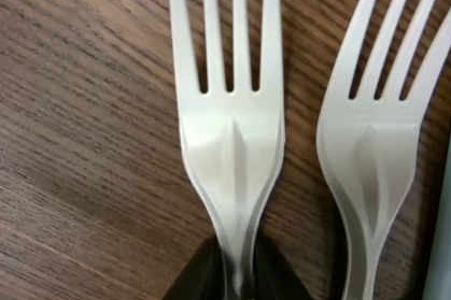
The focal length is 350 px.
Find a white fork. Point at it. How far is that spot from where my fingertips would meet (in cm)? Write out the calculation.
Where the fingertips would meet: at (238, 253), depth ≈ 9.5 cm
White fork: at (368, 127), depth ≈ 8.9 cm
Ahead = object depth - fingertip depth = 8.9 - 9.5 = -0.6 cm
Right of the fingertips ≈ 3.3 cm
Down from the fingertips ≈ -3.4 cm
Distance = sqrt(ahead^2 + right^2 + down^2) = sqrt((-0.6)^2 + 3.3^2 + (-3.4)^2) = 4.8 cm
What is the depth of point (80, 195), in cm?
9.6
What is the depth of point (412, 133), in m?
0.089
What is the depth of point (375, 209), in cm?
9.1
